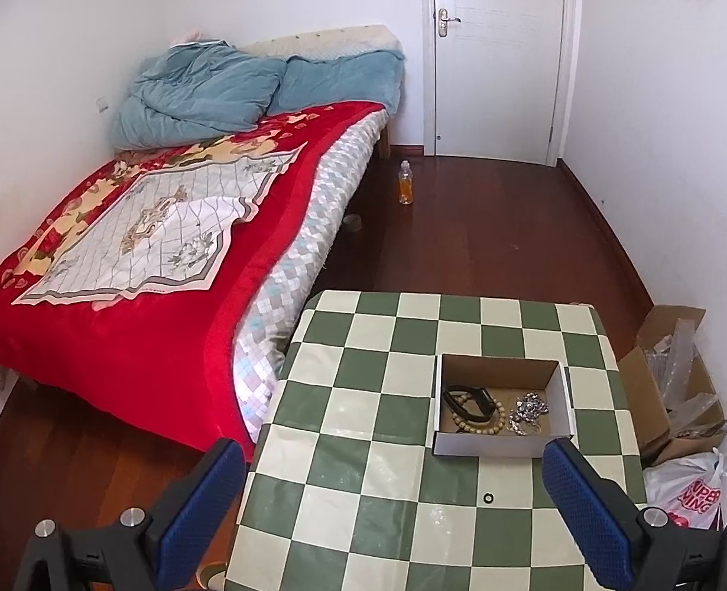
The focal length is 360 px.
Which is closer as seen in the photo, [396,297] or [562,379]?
[562,379]

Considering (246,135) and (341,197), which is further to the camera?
(246,135)

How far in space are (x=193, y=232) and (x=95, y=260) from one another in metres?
0.39

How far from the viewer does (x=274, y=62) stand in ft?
5.96

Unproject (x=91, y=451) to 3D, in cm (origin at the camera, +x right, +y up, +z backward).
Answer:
(-98.5, -51.2, -92.8)

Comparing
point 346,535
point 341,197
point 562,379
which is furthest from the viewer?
point 341,197

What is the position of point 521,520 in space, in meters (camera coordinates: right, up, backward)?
(0.199, -0.284, -0.364)

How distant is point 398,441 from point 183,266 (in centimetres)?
60.9

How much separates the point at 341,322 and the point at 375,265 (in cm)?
87.8

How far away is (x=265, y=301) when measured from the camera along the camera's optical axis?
27.05 inches

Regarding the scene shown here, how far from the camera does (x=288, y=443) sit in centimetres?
48.4

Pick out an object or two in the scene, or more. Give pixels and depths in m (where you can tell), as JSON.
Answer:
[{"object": "shallow open cardboard box", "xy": [502, 445], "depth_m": 0.411}, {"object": "black strap-like band", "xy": [469, 400]}, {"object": "small dark ring", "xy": [487, 499]}]

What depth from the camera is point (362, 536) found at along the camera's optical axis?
0.38m

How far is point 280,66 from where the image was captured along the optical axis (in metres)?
1.84

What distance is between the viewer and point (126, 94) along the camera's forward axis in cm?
163.6

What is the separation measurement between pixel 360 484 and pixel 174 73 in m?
2.32

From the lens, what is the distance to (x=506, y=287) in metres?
1.35

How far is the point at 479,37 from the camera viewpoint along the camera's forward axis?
1762 mm
